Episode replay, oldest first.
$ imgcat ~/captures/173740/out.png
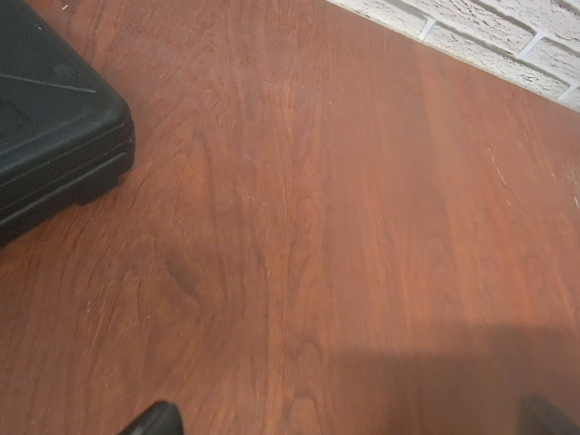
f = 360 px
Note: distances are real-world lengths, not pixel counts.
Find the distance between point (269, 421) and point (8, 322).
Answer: 15.4 cm
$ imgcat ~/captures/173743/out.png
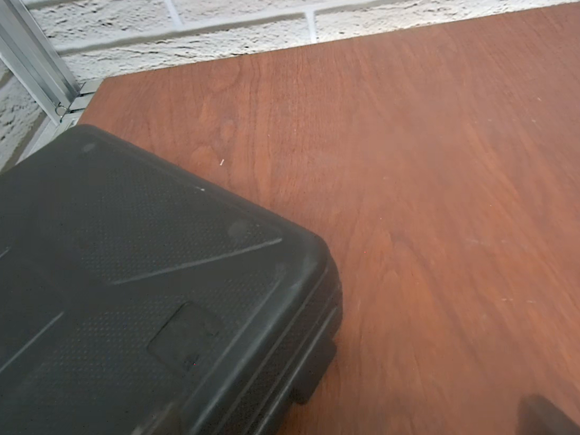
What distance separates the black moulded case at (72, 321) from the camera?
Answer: 15.1 cm
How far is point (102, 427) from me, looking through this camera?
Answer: 12.2 cm
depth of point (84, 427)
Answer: 12.4 cm
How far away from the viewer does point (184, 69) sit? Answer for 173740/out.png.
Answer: 33.5 cm
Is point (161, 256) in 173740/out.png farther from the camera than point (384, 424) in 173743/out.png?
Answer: yes
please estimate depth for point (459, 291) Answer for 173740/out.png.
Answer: 31.5 cm
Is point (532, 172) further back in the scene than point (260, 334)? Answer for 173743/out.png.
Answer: yes
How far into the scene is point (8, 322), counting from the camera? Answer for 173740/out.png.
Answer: 22.4 cm
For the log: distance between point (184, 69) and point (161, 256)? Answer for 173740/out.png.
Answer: 16.6 cm
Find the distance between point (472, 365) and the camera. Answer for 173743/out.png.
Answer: 15.7 cm
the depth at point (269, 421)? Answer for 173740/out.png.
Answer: 23.3 cm
